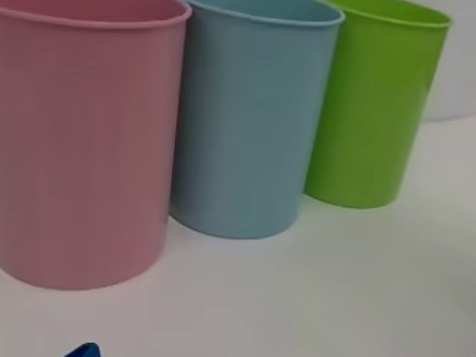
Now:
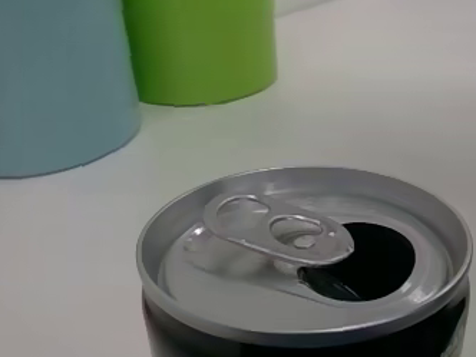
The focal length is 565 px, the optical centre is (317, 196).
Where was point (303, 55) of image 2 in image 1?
[419, 176]
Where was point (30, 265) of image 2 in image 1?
[235, 311]
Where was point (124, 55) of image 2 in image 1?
[307, 167]
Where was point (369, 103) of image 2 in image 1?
[465, 240]
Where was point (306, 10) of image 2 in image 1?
[425, 127]
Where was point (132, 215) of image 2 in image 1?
[296, 291]
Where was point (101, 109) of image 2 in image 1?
[284, 204]
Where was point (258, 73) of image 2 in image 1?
[388, 192]
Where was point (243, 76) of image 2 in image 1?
[377, 193]
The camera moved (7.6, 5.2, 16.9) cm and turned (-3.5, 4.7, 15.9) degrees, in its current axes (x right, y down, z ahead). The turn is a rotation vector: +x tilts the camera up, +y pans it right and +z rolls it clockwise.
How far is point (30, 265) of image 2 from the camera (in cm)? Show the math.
Match in image 1: (235, 311)
Lens distortion: small
With the camera's turn undone = (235, 311) rotated by (3.5, -4.7, -15.9) degrees = (219, 302)
Disparity in x = 219 - 30 = 189 px
Pixels from centre = 219 - 317 = -98 px
Depth = (focal length × move right - pixels from centre × move ahead) / disparity = (565 × 7.6 - (-98) × 16.9) / 189 = (4294 - (-1656.2)) / 189 = 5950.2 / 189 = 31.5 cm
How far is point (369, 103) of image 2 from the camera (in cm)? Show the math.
Match in image 1: (465, 240)
Lens distortion: small
With the camera's turn undone = (465, 240) rotated by (3.5, -4.7, -15.9) degrees = (418, 170)
Disparity in y = 170 - 103 = 67 px
Pixels from centre = 170 - 196 = -26 px
Depth = (focal length × move down - pixels from centre × move ahead) / disparity = (565 × 5.2 - (-26) × 16.9) / 67 = (2938 - (-439.4)) / 67 = 3377.4 / 67 = 50.4 cm
